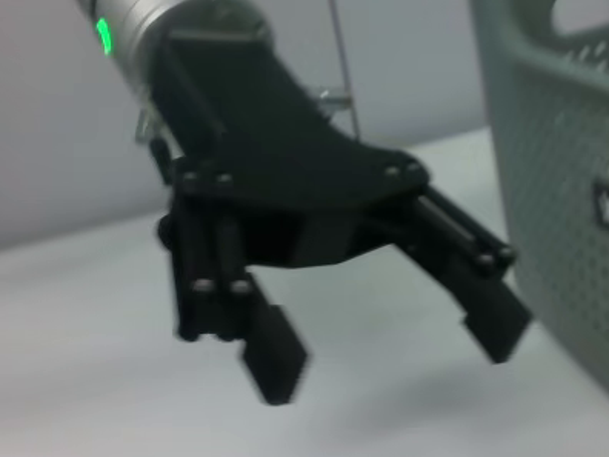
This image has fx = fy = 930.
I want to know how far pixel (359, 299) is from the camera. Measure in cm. 54.3
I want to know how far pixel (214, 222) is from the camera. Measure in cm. 31.4
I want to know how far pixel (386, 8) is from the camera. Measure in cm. 76.6
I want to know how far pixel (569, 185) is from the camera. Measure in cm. 39.3
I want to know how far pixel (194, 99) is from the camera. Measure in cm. 35.1
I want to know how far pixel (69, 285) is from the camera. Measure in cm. 64.4
